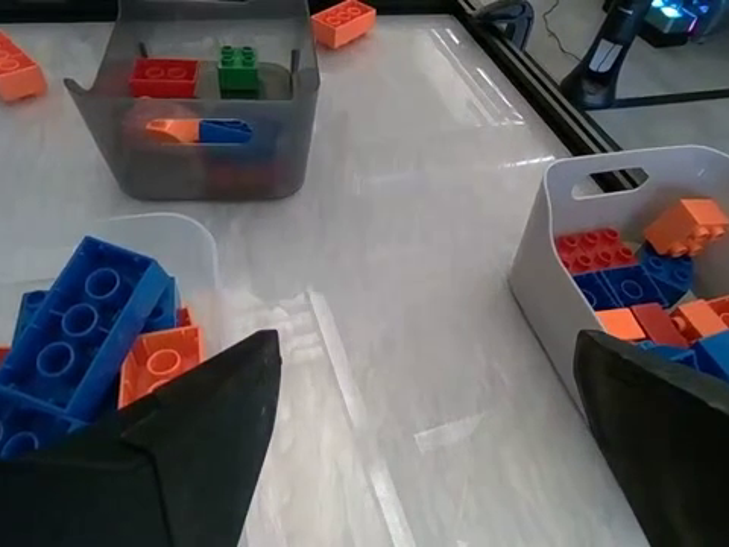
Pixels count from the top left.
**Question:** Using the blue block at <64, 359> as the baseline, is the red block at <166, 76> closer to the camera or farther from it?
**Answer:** farther

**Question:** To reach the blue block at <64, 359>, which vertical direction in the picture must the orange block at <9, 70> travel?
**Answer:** down

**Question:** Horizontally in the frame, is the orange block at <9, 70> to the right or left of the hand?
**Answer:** left

